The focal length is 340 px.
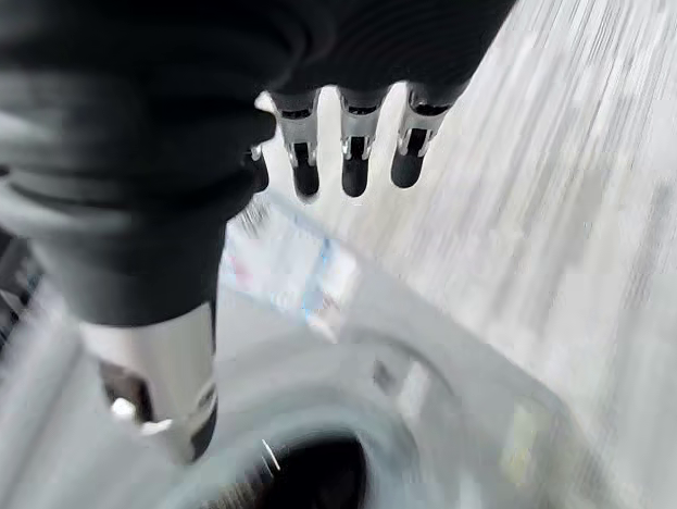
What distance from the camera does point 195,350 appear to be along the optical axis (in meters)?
0.065

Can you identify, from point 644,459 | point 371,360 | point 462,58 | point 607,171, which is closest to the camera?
point 462,58

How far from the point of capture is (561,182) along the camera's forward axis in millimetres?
706

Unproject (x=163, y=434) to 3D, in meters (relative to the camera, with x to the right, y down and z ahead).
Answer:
(-0.036, 0.037, 0.068)

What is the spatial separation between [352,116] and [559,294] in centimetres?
63.0

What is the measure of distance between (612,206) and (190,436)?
0.803 metres

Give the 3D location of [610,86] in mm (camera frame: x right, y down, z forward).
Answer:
(551, -340, 740)

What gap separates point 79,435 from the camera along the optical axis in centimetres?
18.3

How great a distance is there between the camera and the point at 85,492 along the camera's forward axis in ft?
0.605

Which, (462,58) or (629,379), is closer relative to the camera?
(462,58)

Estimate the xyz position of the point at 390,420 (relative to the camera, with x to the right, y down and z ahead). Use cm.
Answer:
(5.0, 15.9, 32.5)

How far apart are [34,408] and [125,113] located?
0.217 metres

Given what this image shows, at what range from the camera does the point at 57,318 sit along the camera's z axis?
7.06 inches

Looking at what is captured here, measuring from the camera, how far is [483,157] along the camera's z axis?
0.805 meters

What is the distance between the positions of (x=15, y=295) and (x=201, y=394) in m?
0.170

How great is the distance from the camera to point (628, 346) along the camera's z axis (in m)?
0.542

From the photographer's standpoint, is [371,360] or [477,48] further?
[371,360]

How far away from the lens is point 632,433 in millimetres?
486

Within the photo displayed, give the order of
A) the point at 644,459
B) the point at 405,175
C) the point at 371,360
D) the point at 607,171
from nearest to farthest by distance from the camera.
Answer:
the point at 405,175 < the point at 371,360 < the point at 644,459 < the point at 607,171

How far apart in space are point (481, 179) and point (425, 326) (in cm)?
55.8

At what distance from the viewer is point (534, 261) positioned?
670 millimetres

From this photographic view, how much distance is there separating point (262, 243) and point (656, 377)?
1.962ft

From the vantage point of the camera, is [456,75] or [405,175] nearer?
[456,75]
